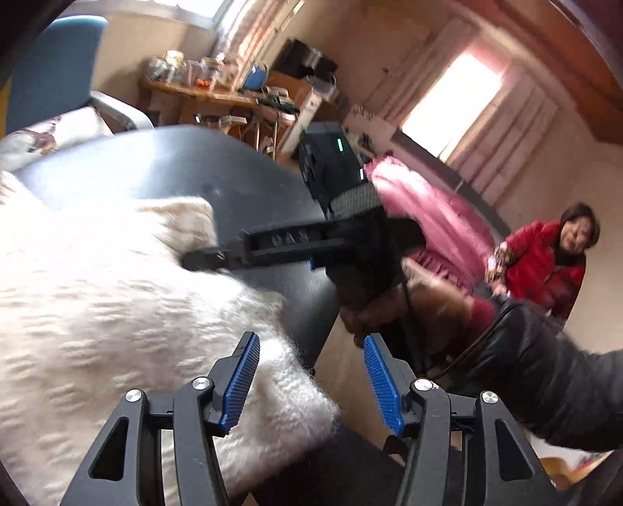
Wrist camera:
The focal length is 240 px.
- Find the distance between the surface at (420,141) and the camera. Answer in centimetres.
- Its depth is about 215.3 centimetres.
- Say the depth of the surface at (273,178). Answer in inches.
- The surface at (273,178) sits about 19.1 inches away.
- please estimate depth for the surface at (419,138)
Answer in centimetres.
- 214.2 centimetres, roughly.
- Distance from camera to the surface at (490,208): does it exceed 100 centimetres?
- Yes.
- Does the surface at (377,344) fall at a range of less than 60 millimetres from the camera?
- No.
